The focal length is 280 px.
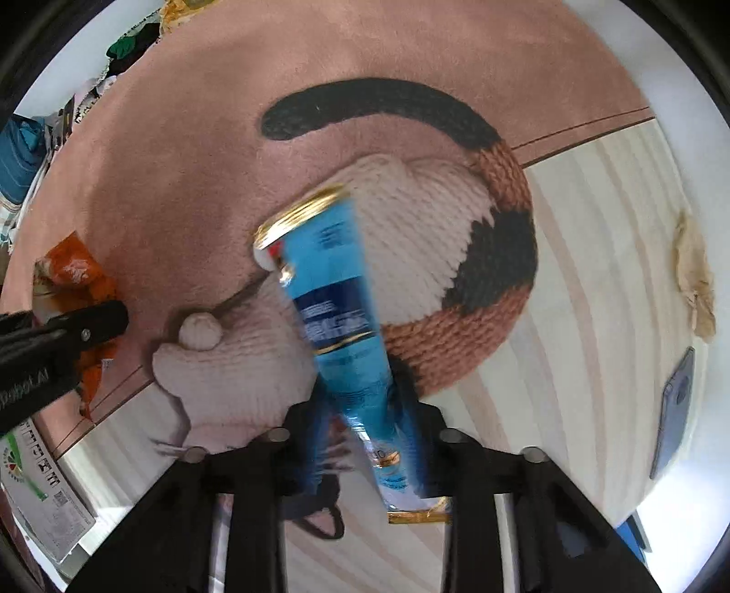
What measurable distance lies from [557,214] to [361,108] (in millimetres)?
127

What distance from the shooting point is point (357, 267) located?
0.100 metres

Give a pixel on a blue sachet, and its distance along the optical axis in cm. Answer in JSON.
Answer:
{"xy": [338, 301], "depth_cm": 9.7}

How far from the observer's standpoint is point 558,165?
0.418 feet

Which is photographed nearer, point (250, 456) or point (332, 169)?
point (250, 456)

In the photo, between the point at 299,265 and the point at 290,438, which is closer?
the point at 290,438

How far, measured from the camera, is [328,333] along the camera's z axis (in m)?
0.099

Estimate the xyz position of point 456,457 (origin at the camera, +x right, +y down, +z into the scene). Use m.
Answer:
(0.024, 0.038, 0.061)

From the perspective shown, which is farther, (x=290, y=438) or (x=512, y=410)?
(x=512, y=410)

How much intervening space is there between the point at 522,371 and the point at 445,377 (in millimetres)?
51

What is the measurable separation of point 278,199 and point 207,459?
0.105m

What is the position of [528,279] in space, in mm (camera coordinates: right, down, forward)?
(92, -15, 135)

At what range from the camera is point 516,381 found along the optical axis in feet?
0.471

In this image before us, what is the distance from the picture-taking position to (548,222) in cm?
13.2

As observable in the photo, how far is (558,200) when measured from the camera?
130 millimetres

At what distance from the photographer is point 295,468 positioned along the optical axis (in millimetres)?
62

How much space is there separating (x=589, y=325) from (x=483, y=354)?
86 millimetres

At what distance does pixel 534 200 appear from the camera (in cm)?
13.0
